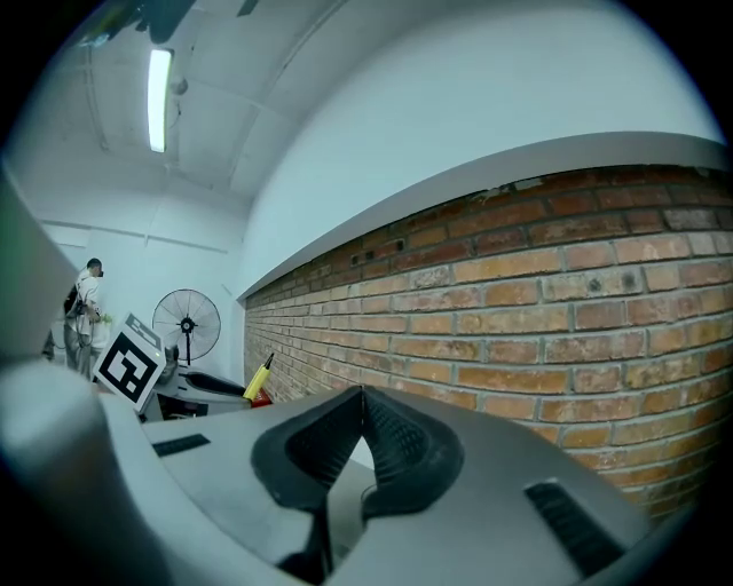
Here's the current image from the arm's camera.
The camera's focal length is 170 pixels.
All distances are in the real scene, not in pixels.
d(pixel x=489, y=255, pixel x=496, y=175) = 16.7 cm.
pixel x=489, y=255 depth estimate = 32.5 cm.
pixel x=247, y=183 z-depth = 199.1 cm.
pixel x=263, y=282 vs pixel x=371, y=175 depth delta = 76.6 cm.
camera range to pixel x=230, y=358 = 188.4 cm.
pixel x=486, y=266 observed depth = 32.9 cm.
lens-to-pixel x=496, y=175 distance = 25.4 cm.
